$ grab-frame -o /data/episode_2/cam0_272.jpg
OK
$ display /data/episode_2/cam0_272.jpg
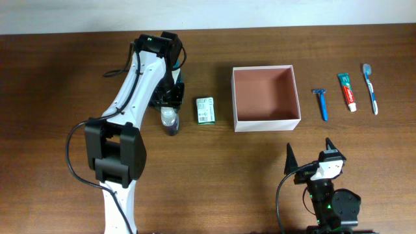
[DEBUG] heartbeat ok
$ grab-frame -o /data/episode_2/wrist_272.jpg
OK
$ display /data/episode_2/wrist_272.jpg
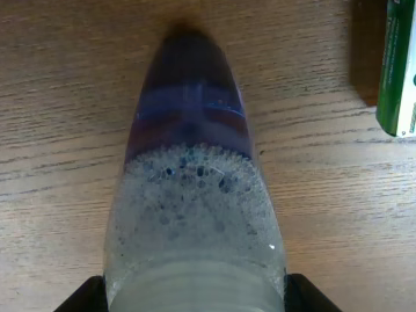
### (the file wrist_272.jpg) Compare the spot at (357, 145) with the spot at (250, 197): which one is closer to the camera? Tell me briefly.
The spot at (250, 197), it seems.

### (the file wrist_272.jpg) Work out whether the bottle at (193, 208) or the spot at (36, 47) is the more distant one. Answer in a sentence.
The spot at (36, 47), it's more distant.

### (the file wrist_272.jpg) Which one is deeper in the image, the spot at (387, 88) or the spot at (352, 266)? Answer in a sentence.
The spot at (352, 266) is deeper.

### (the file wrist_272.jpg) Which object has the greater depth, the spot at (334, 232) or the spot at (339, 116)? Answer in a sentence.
I'd go with the spot at (334, 232).

